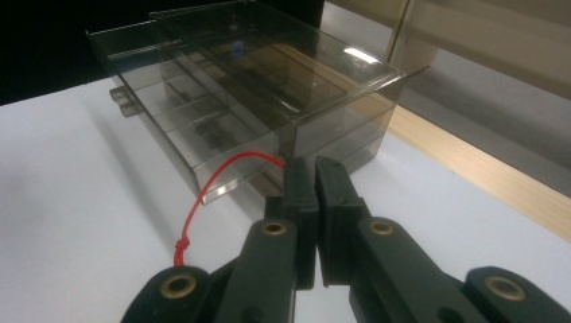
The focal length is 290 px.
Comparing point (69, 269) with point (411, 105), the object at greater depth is point (411, 105).
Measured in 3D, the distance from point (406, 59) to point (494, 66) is 48 cm.
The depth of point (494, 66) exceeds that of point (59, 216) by 101 cm.
